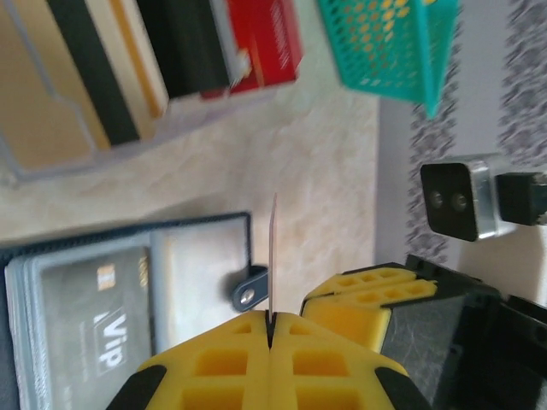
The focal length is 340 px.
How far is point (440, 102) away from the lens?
0.563 m

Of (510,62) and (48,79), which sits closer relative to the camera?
(48,79)

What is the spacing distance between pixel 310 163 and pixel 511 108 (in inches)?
14.86

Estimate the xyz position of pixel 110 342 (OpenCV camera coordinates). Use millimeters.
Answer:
(-78, 67, 166)

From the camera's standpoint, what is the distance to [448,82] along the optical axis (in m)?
0.553

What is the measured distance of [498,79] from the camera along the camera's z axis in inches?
20.33

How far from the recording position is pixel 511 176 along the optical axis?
150 mm

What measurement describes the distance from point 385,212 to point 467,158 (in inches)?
19.20

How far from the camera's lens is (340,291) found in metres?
0.165

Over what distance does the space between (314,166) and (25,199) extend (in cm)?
27.9

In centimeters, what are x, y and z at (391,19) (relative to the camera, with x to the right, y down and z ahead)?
(11.4, -17.3, 30.5)

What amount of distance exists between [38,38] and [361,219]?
0.466m

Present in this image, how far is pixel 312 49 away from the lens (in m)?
0.346

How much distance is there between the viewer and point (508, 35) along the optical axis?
503mm

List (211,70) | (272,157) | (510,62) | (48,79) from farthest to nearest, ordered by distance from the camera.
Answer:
(510,62)
(272,157)
(211,70)
(48,79)

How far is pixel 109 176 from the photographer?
0.173 meters

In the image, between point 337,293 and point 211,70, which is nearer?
point 211,70
